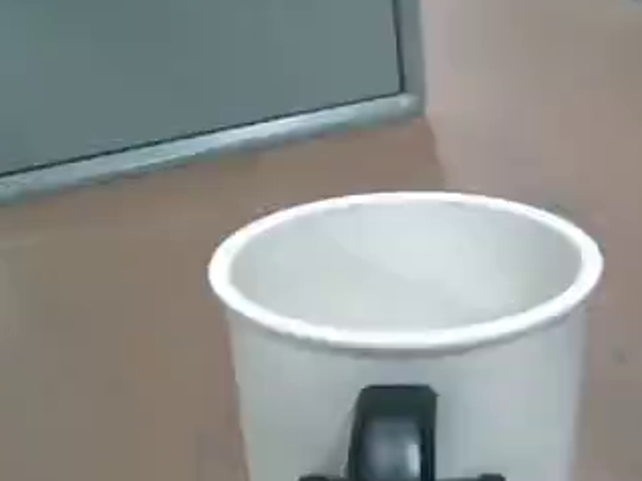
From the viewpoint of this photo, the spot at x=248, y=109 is 61.1 cm away.
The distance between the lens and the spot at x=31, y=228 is 54.5 cm.
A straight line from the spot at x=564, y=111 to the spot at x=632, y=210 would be 17.3 cm long.
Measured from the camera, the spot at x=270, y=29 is 58.9 cm away.
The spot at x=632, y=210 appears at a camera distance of 46.5 cm.
